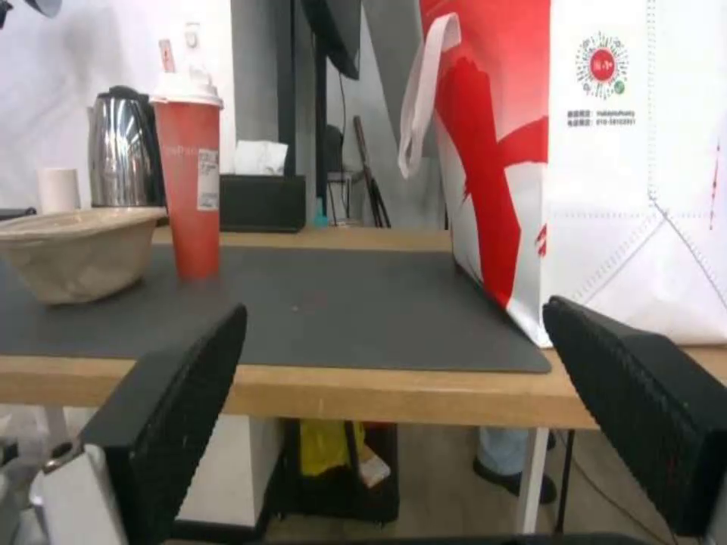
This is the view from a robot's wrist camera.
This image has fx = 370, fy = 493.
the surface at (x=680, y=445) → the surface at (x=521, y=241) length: 29.6 cm
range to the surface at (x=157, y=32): 88.2 cm
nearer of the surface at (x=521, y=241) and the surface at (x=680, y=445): the surface at (x=680, y=445)
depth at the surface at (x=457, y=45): 37.5 cm
